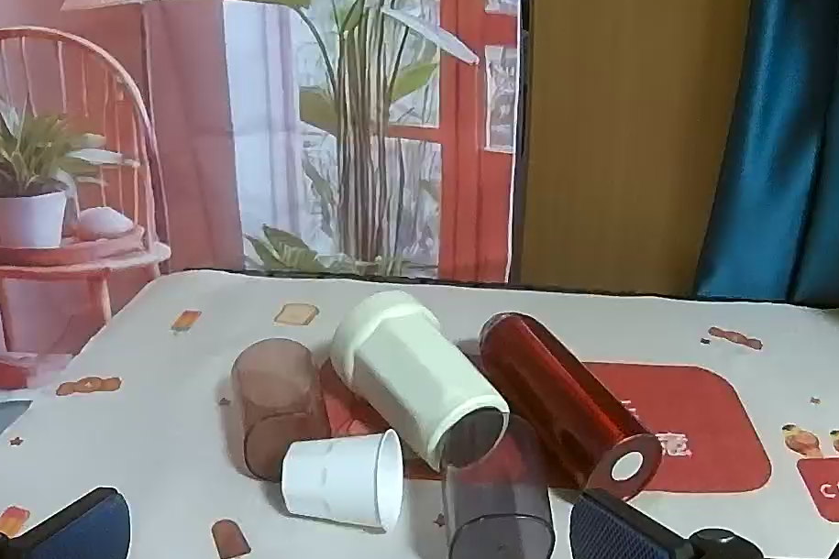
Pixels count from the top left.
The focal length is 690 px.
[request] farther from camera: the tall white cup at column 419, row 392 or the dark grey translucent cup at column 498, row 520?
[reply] The tall white cup, it's more distant.
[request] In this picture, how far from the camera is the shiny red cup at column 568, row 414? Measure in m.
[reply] Approximately 0.466 meters.
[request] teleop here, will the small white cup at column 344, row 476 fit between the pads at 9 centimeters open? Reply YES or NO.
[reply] YES
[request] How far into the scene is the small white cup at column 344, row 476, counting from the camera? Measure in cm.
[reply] About 41.3 centimeters.
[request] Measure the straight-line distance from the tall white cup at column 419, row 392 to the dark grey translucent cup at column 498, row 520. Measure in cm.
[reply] The distance is about 11.6 centimeters.
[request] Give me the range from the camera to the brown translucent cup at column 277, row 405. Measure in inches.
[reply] Looks like 18.3 inches.
